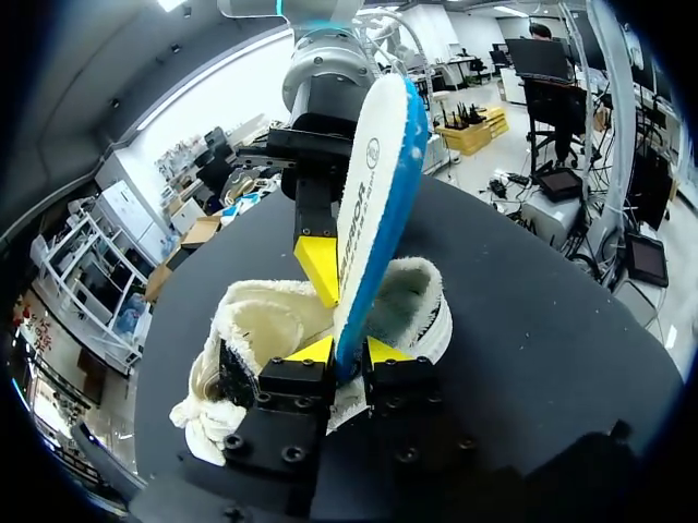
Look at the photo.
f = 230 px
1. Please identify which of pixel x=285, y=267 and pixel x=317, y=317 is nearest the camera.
Pixel x=317, y=317.
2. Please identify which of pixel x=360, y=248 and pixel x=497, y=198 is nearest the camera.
Pixel x=360, y=248.
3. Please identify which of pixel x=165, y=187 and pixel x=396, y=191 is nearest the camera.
Pixel x=396, y=191.
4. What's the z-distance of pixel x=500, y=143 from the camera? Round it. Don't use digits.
Sixty-nine inches.
